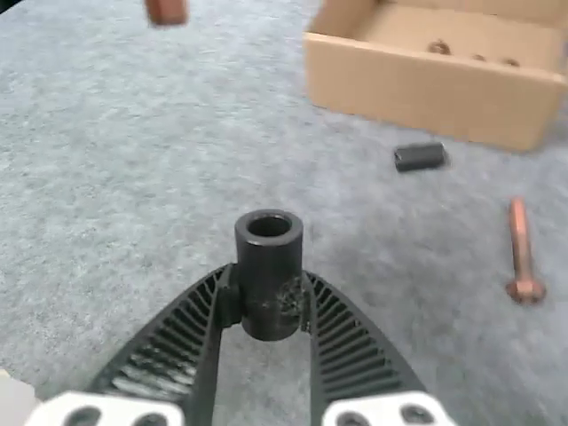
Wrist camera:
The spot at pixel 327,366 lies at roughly 90 mm from the camera.
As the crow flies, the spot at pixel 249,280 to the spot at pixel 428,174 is 230 mm.
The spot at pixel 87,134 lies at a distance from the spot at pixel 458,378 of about 368 mm.
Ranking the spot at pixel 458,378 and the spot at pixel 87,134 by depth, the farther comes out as the spot at pixel 87,134.
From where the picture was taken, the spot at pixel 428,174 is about 307 mm away.
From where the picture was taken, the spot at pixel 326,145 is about 337 mm away.
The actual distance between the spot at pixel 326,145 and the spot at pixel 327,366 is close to 264 mm.
